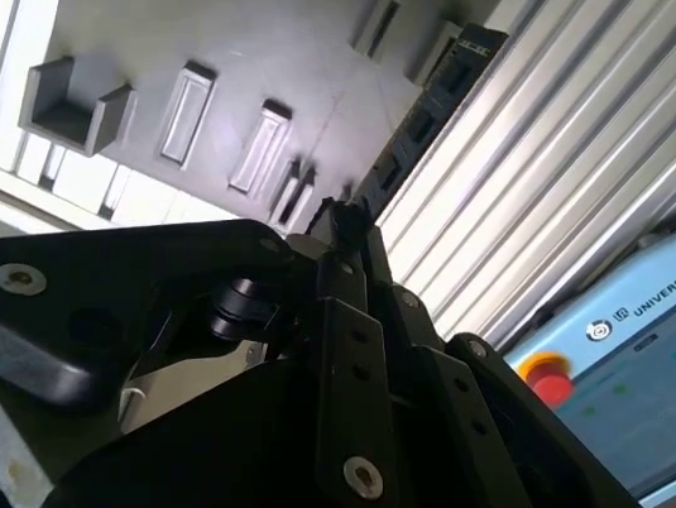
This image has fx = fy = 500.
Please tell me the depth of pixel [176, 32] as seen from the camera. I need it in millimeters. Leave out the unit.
270

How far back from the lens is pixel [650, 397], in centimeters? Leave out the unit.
38.0

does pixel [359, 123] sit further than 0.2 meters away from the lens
Yes

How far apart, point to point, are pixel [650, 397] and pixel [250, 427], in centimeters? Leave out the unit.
40.6

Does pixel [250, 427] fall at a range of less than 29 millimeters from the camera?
No

